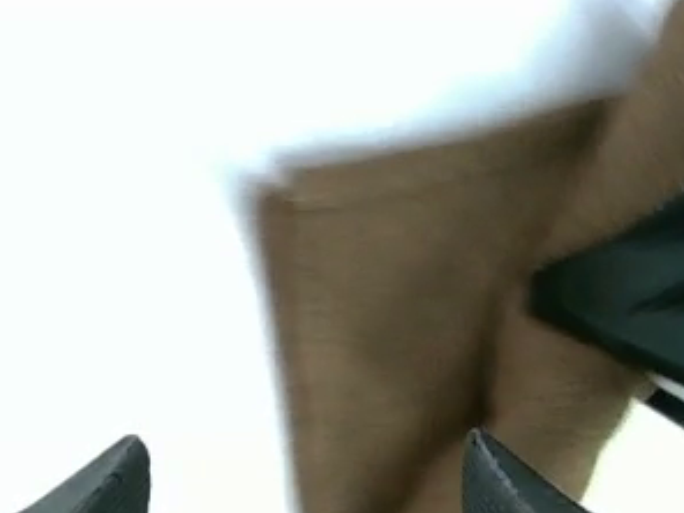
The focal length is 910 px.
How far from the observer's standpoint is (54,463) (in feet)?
0.60

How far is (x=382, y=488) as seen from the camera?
223mm

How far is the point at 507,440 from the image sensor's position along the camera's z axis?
0.21 m

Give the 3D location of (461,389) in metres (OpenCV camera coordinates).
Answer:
(0.030, 0.034, 0.232)

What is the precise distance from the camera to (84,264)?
184 mm

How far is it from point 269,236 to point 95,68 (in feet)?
0.17

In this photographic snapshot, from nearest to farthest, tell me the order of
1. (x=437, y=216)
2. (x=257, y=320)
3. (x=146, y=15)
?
(x=146, y=15)
(x=257, y=320)
(x=437, y=216)

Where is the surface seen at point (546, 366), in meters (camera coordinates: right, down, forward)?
(0.049, 0.027, 0.219)

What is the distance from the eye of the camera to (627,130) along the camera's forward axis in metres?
0.23

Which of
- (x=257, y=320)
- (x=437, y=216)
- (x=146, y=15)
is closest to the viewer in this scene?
(x=146, y=15)

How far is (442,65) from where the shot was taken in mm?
227

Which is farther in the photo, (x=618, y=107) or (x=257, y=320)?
(x=618, y=107)

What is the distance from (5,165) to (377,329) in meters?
0.10

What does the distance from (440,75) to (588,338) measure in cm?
7.3

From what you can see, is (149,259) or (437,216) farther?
(437,216)

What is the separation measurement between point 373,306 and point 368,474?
42 mm

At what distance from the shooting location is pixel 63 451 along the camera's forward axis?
18.5cm

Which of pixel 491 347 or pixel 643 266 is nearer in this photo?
pixel 643 266

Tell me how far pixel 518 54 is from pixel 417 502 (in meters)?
0.12

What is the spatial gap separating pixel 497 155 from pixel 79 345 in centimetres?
11.5

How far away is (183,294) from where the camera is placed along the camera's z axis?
0.20 metres

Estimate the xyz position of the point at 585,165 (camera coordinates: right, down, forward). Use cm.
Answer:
(6.3, -2.3, 24.0)

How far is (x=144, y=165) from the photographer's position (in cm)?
18.8
